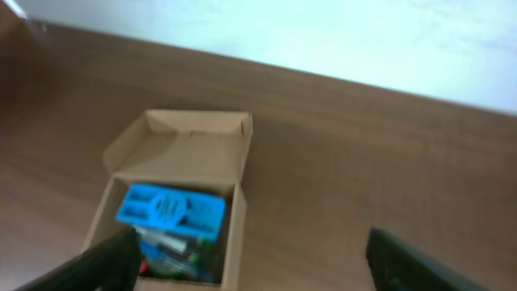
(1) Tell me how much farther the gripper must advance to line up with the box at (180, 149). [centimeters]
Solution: roughly 32.3 centimeters
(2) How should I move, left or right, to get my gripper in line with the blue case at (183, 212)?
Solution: left
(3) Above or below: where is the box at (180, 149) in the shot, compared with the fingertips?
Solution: above
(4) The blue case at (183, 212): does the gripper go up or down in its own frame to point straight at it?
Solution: down
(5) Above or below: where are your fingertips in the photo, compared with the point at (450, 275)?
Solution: above
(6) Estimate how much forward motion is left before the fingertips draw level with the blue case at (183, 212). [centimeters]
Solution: roughly 20.4 centimeters
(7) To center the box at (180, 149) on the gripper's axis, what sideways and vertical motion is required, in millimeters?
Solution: left: 129 millimeters, then down: 118 millimeters
